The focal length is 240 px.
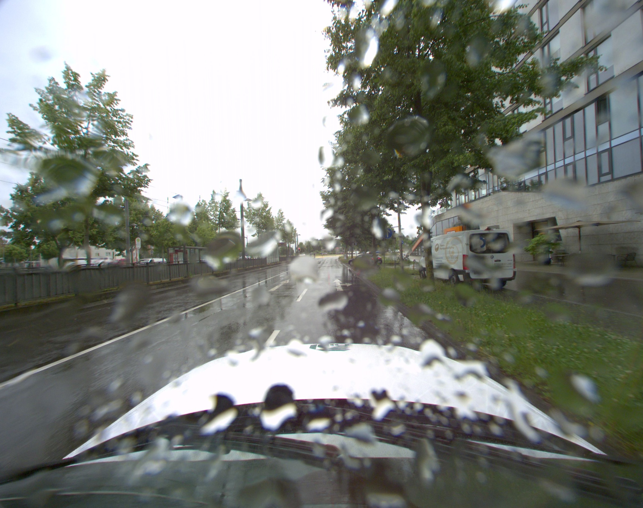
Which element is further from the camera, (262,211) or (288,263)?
(288,263)

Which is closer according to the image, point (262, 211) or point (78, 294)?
point (78, 294)

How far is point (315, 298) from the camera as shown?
338 inches

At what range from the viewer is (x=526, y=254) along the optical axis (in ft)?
69.7

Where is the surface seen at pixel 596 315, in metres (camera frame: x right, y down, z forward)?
(6.16, 1.41, 5.49)

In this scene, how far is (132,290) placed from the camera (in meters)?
9.32

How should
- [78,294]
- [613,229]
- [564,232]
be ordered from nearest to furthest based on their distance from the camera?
[78,294], [613,229], [564,232]

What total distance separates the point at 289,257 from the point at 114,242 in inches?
1058

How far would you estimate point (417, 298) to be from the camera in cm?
694

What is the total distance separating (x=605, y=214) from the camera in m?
14.2

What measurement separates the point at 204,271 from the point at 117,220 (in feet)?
109

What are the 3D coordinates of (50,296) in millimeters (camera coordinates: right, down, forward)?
(-7730, 1211, 6745)

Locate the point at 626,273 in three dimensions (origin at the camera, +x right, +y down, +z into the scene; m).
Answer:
(13.99, 0.95, 11.20)

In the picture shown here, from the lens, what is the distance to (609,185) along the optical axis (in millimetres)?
13985

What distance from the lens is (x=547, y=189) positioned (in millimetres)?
18069

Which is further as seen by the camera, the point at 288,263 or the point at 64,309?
the point at 288,263

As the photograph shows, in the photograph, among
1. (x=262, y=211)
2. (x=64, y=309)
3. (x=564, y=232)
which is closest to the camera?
(x=64, y=309)

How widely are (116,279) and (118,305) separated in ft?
4.21

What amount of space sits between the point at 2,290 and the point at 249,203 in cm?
2330

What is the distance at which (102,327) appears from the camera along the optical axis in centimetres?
814

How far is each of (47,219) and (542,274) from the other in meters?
43.3

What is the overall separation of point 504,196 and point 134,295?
28.1m

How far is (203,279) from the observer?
47.8 feet
